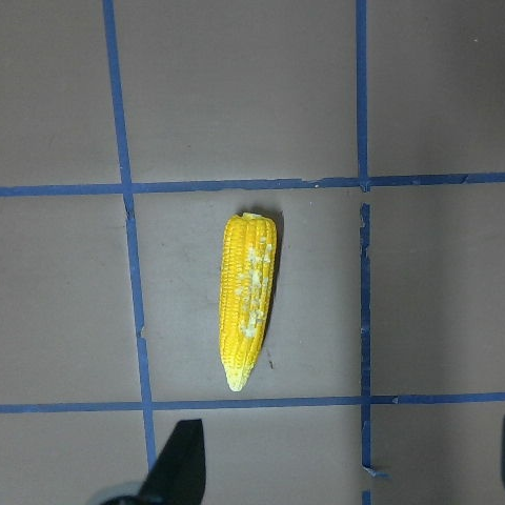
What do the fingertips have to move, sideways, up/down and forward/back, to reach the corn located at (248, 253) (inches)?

left by 2.9 inches, up by 1.0 inches, forward by 12.1 inches

